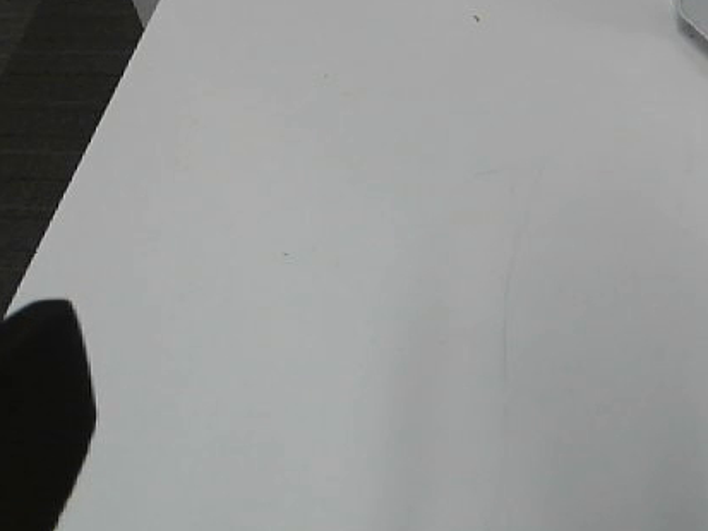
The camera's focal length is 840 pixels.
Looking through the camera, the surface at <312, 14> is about 54 centimeters away.
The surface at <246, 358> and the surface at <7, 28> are 146 centimeters apart.
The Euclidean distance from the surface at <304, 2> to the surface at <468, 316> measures 26 centimeters.
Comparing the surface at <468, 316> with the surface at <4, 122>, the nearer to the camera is the surface at <468, 316>.
